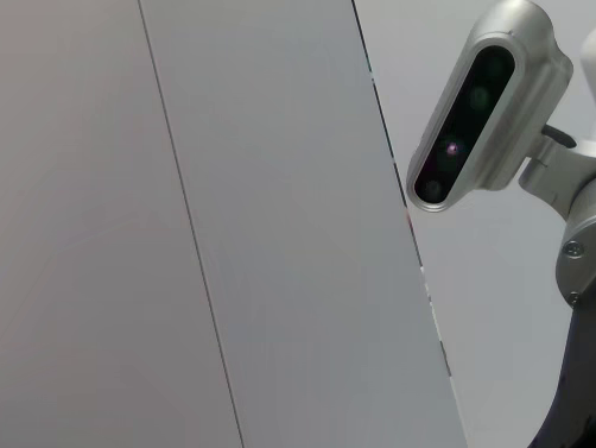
Q: Of the surface at <86, 220> and the surface at <240, 113>, which is a longer way from the camera?
A: The surface at <240, 113>.
Q: Of the surface at <494, 437> and the surface at <43, 71>, which is a longer way from the camera?
A: The surface at <494, 437>.
Q: Of the surface at <139, 119> and the surface at <417, 387>, which is a longer way from the camera?
A: The surface at <417, 387>.
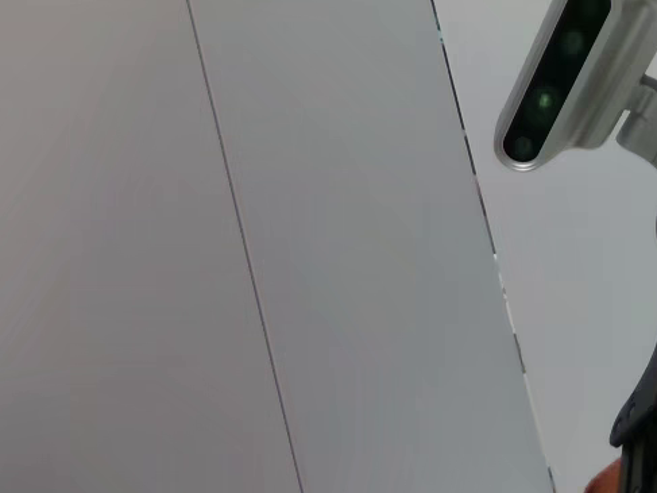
Q: Of the surface at <204, 285> and the surface at <359, 296>, which is a longer way from the camera?
A: The surface at <359, 296>.
Q: Of the surface at <130, 440> and the surface at <360, 261>, which is a longer way from the camera?
A: The surface at <360, 261>.
Q: Of the surface at <193, 212> and the surface at <516, 0>, which is a longer way from the camera?
A: The surface at <516, 0>.
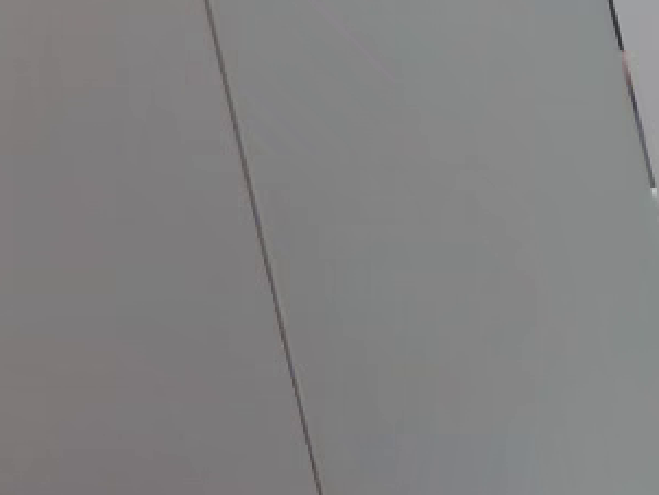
Q: Of the surface at <221, 245> and the surface at <588, 384>, which is a longer way from the camera?
A: The surface at <588, 384>.
Q: Of the surface at <559, 299> and the surface at <317, 151>, which is a longer way from the camera?
A: The surface at <559, 299>.
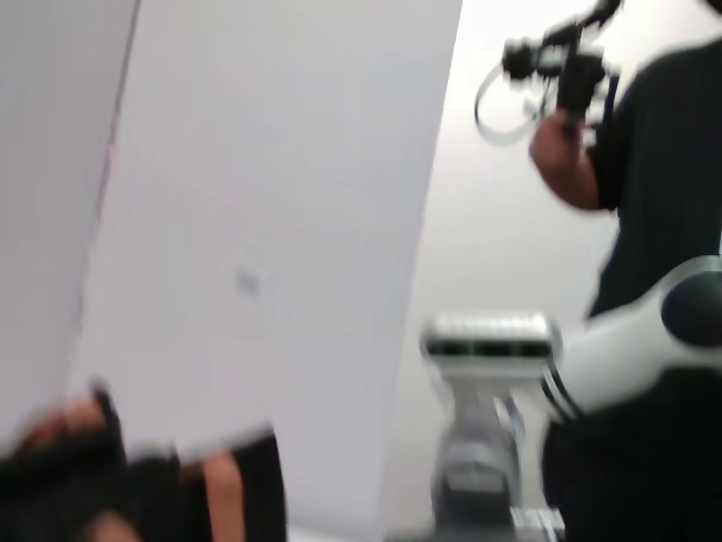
Q: Of the surface at <536, 230> and the surface at <320, 352>, which is a longer way from the camera?
A: The surface at <536, 230>.
Q: Of the surface at <686, 422> and the surface at <291, 208>, which is a longer way from the camera?
A: The surface at <291, 208>.
